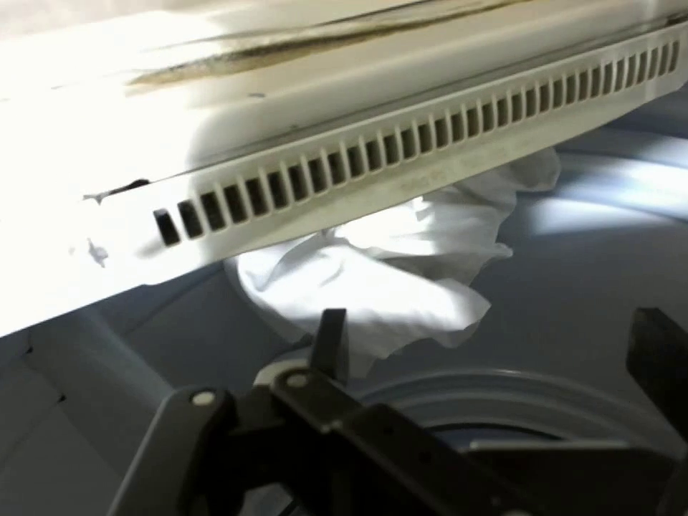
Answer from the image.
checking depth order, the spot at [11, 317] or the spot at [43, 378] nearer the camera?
It's the spot at [11, 317].
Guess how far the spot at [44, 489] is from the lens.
Roughly 0.375 meters.
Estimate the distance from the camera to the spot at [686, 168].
Approximately 0.391 meters.
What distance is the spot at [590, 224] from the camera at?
Roughly 0.456 meters.
